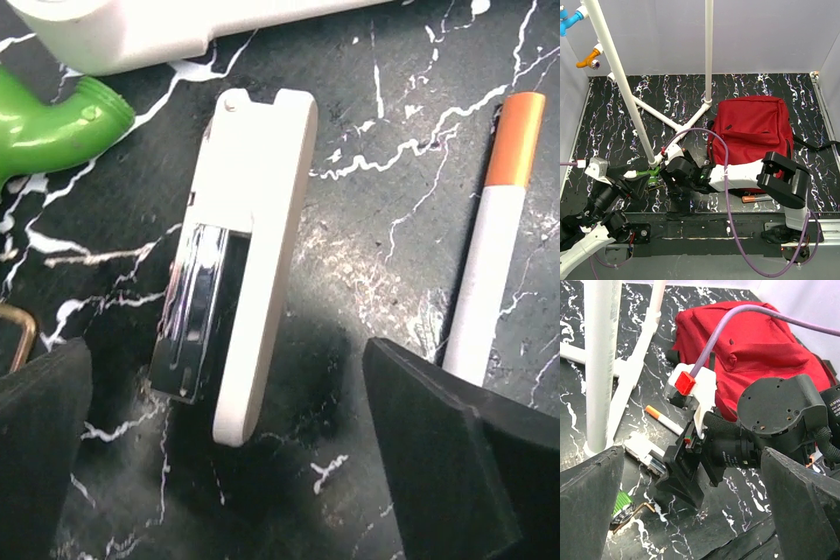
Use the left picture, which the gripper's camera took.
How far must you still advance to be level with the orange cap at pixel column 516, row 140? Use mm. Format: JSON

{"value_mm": 54}

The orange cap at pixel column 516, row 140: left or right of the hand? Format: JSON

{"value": "right"}

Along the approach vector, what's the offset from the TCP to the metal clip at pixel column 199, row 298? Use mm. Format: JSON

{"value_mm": 10}

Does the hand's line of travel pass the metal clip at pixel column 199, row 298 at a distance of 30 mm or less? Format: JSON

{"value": true}

